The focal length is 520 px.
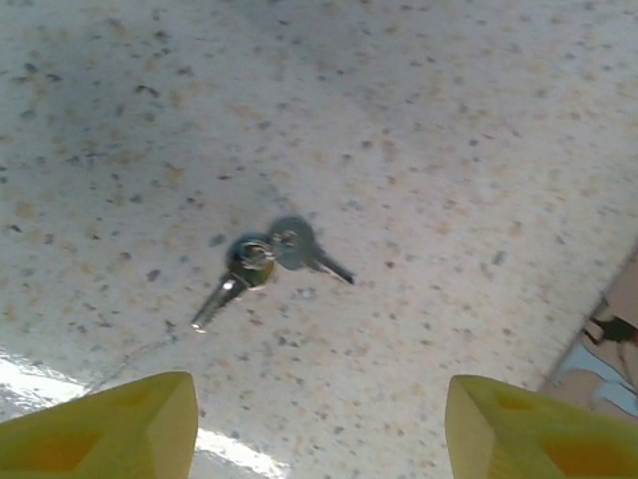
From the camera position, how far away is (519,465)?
6.3 cm

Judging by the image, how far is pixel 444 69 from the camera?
0.15m

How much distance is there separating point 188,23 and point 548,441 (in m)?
0.11

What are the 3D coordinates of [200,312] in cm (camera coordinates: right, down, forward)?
(-3.3, 2.0, 14.3)

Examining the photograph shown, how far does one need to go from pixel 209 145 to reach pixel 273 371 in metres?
0.07

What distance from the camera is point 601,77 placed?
170 mm

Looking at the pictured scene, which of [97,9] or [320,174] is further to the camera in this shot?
[320,174]

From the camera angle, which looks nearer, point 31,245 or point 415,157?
point 31,245

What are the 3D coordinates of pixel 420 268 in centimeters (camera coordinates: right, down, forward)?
(3.2, 0.9, 16.5)

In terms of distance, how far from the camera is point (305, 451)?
17.0 cm

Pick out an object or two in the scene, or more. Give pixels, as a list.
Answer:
- ring (267, 257)

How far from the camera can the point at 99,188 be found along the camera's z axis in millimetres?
125

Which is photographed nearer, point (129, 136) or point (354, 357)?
point (129, 136)

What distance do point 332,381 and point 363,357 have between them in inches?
0.48

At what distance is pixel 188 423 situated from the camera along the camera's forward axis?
9.0 cm

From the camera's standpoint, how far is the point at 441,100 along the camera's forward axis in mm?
151

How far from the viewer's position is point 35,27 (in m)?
0.11

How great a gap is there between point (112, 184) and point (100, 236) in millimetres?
13
